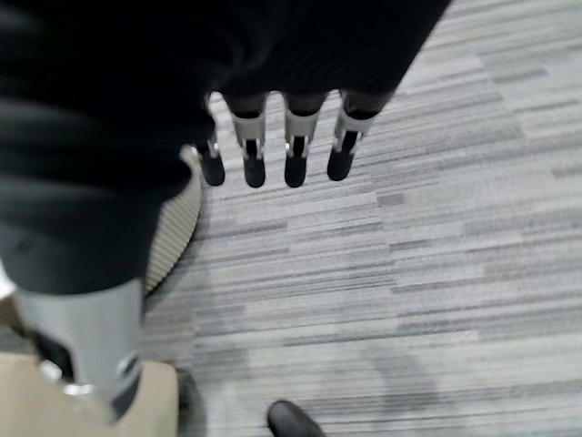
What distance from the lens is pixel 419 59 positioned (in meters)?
0.715

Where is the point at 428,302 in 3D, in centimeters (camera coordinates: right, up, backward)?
(25.8, -12.0, -49.1)

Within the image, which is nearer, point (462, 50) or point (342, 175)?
point (342, 175)

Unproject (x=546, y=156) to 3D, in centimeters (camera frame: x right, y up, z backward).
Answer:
(51.3, 14.5, -54.3)

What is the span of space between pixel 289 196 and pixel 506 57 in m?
0.592

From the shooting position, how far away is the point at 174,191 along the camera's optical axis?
0.067 meters

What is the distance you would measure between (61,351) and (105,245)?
3.2 centimetres

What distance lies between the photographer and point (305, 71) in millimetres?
76

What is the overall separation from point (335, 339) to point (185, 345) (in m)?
0.285

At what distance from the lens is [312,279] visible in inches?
21.77

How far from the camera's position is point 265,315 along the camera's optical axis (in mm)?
546

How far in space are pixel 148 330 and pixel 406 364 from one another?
19.05 inches

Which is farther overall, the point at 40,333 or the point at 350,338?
the point at 350,338

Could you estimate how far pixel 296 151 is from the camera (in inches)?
6.24

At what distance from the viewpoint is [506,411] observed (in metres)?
0.412

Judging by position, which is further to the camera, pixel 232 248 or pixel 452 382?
pixel 232 248

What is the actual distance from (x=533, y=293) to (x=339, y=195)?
36.4 cm

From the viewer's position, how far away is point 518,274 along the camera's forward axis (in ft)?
1.563

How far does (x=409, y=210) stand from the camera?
0.562m

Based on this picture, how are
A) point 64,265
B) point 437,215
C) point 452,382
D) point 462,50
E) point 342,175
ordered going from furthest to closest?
point 462,50
point 437,215
point 452,382
point 342,175
point 64,265

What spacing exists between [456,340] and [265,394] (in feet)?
1.071

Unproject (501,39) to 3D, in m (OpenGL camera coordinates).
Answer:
(0.535, 0.460, -0.679)

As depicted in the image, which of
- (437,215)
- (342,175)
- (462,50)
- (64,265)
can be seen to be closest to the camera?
(64,265)
